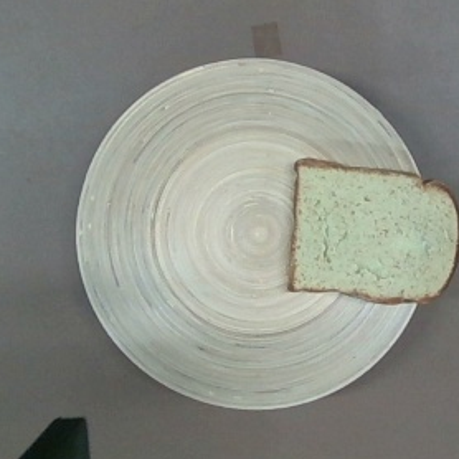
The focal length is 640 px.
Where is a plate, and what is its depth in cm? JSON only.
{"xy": [187, 261], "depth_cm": 57.5}
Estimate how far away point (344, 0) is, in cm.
56.8
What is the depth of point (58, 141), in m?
0.58
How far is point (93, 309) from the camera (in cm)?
58.9
